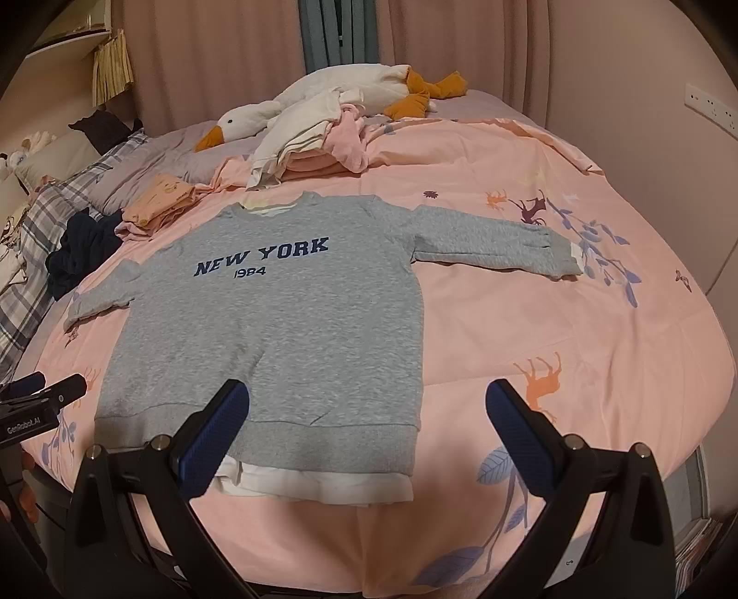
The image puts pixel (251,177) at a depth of five hundred seventy-eight millimetres.
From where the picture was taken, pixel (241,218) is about four hundred seventy-five millimetres away.
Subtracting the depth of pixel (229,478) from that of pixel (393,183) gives three hundred forty millimetres.
